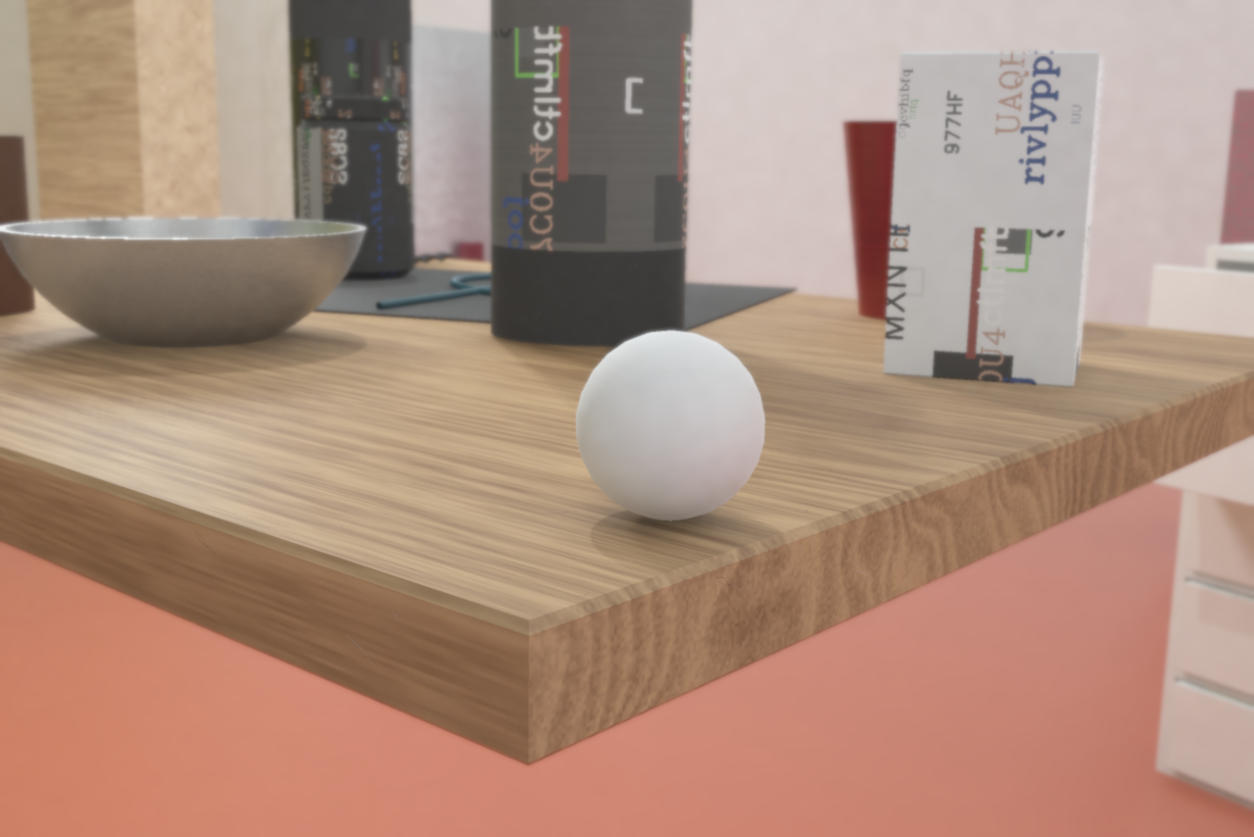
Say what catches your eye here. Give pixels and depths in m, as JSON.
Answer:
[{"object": "bowl", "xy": [183, 274], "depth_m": 0.531}, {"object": "jar", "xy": [361, 176], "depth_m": 0.824}]

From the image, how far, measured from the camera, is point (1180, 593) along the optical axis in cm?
166.6

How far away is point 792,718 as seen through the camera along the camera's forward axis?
185.2 centimetres

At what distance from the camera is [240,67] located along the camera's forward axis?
431.5cm

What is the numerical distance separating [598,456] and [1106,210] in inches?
157.21

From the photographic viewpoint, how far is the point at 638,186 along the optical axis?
0.57 metres

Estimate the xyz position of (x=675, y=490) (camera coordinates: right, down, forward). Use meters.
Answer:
(0.011, 0.016, 0.300)

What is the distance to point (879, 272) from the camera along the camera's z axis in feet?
2.29

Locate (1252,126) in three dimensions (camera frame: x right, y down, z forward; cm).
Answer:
(115.8, -54.0, 254.7)

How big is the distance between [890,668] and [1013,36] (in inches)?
98.82

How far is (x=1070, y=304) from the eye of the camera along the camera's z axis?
0.50 m

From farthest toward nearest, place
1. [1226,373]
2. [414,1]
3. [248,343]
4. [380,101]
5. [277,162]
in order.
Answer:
1. [414,1]
2. [277,162]
3. [380,101]
4. [248,343]
5. [1226,373]

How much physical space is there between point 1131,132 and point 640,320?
3733 mm

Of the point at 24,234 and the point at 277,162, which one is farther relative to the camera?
the point at 277,162

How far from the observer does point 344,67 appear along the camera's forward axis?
0.95m

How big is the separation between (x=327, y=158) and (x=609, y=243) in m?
0.31

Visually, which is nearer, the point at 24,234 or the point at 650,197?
the point at 24,234

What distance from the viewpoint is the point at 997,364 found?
516mm
